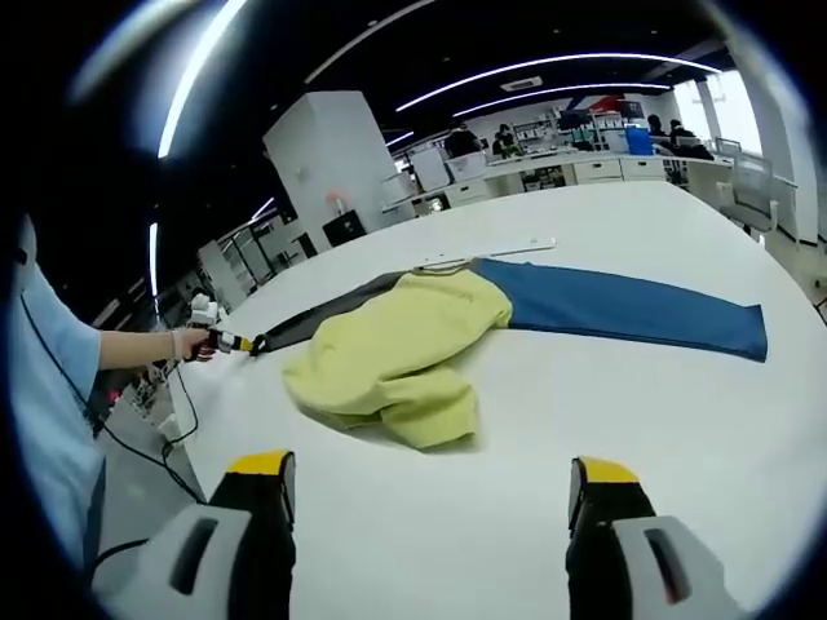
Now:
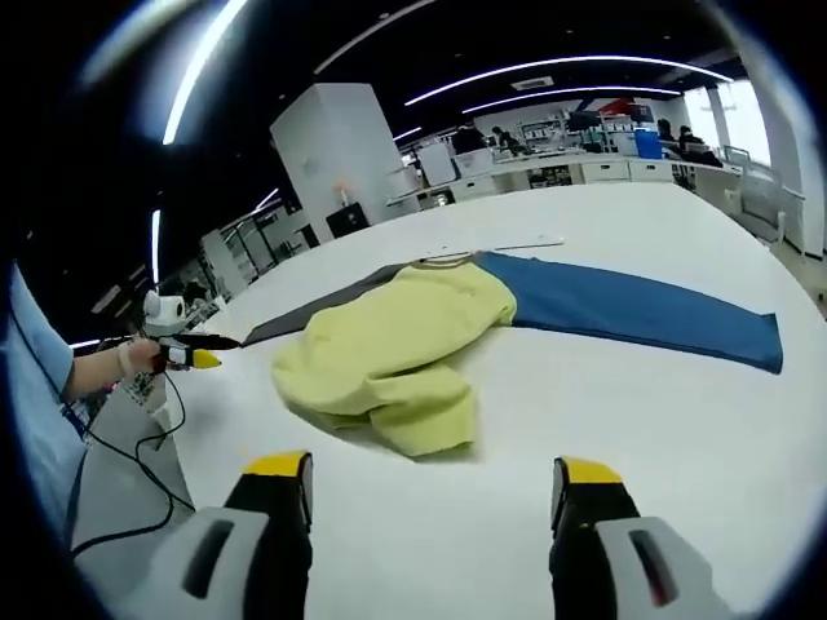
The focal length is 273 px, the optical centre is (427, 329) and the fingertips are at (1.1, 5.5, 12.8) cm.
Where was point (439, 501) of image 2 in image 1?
[446, 488]
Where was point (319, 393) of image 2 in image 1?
[330, 396]
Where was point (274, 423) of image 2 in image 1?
[288, 425]
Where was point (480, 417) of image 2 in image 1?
[480, 412]
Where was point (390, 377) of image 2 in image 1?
[398, 379]
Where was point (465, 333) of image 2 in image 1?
[465, 337]
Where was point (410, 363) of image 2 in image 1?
[415, 365]
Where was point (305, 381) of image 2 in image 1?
[315, 386]
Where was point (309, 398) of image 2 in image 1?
[320, 401]
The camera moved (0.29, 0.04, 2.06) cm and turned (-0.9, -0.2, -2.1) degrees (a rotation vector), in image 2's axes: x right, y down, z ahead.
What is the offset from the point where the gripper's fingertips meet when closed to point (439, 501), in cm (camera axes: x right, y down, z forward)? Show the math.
In image 1: (446, 488)
Lens distortion: too large to triangulate
Depth: about 14.5 cm
Right of the camera: about 0.8 cm
Down from the camera: about 10.7 cm
From the fingertips = (right, down, depth) - fingertips = (0.8, 10.7, 14.5) - (1.1, 5.5, 12.8) = (-0.3, 5.2, 1.7) cm
Between the fingers? no
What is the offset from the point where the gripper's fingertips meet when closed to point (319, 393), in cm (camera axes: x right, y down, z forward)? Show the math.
In image 1: (330, 396)
Lens distortion: too large to triangulate
Depth: about 25.3 cm
Right of the camera: about -10.8 cm
Down from the camera: about 6.4 cm
From the fingertips = (right, down, depth) - fingertips = (-10.8, 6.4, 25.3) - (1.1, 5.5, 12.8) = (-11.9, 0.9, 12.5) cm
Between the fingers? no
